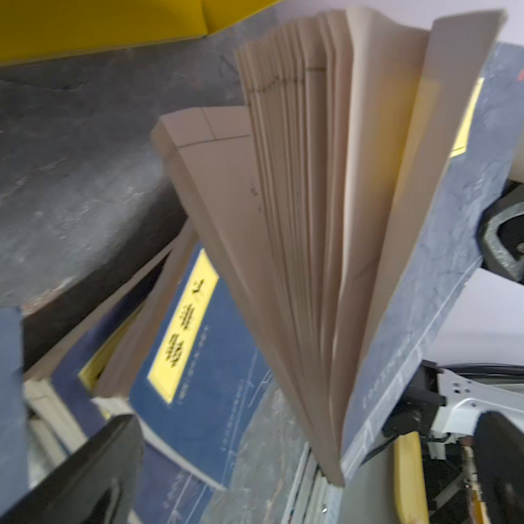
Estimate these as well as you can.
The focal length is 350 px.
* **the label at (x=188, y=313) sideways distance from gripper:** 0.072 m left.
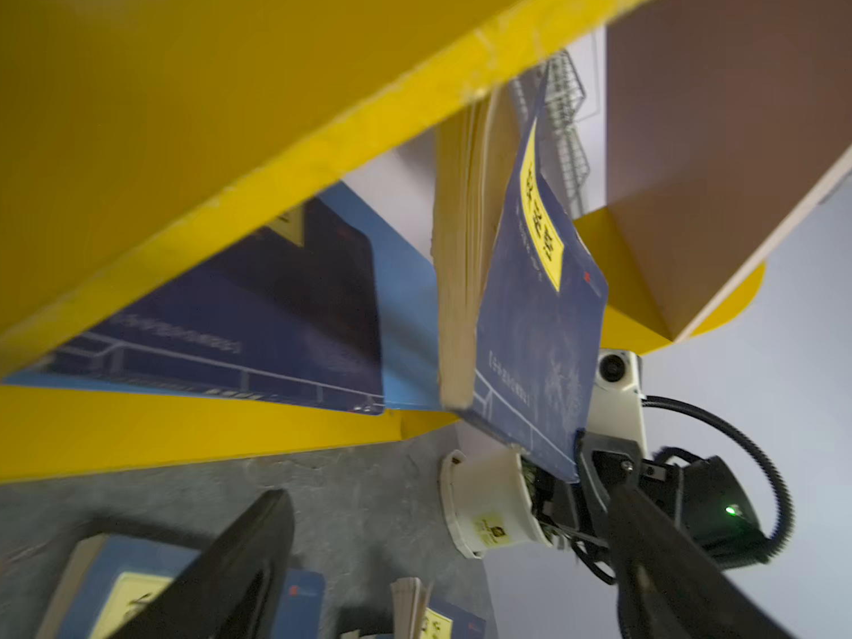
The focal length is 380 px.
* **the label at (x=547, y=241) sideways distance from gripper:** 0.052 m right.
